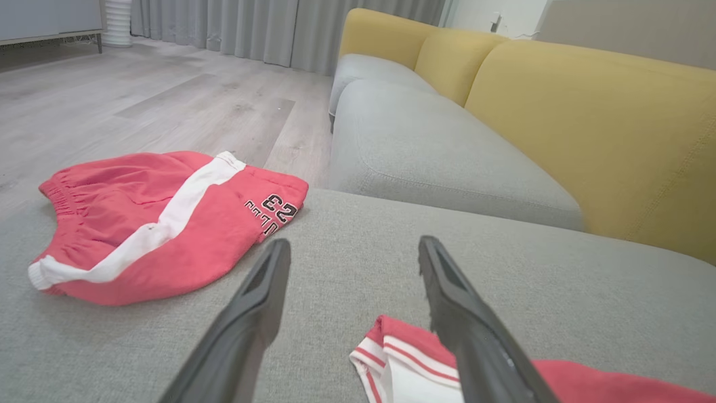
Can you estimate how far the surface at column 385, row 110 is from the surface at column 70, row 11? 237.7cm
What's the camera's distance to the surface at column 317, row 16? 344.7cm
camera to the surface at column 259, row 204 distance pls 35.2cm
